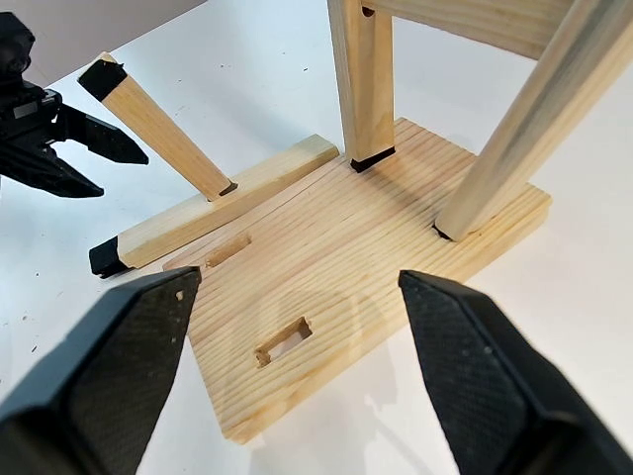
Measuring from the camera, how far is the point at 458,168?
8.40 inches

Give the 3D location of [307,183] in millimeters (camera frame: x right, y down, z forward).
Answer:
(-5, -57, 241)

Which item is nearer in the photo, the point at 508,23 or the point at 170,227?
the point at 508,23

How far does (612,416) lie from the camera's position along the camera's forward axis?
0.138 meters

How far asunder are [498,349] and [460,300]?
0.58 inches

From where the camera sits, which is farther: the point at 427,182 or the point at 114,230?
the point at 114,230

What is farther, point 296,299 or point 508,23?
point 296,299

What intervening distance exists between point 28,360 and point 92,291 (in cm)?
6.8

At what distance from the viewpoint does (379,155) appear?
23.2 cm

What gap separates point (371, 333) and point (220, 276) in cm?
11.1

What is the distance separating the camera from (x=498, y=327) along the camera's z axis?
0.062 m

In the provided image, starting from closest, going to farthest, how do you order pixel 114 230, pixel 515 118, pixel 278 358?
pixel 515 118
pixel 278 358
pixel 114 230

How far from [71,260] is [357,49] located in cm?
30.4

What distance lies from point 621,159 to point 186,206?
0.332m

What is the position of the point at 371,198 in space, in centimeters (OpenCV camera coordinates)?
(4.2, -4.1, 21.7)

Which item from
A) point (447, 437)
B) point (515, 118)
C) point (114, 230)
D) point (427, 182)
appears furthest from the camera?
point (114, 230)

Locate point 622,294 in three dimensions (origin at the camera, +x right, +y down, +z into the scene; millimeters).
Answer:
(170, 22, 163)

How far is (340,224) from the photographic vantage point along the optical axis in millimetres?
210

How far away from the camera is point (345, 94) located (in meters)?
0.195

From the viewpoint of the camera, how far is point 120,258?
0.819 feet

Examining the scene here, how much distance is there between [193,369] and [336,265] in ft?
0.398

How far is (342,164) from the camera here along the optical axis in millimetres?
242

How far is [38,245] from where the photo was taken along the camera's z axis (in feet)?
1.015
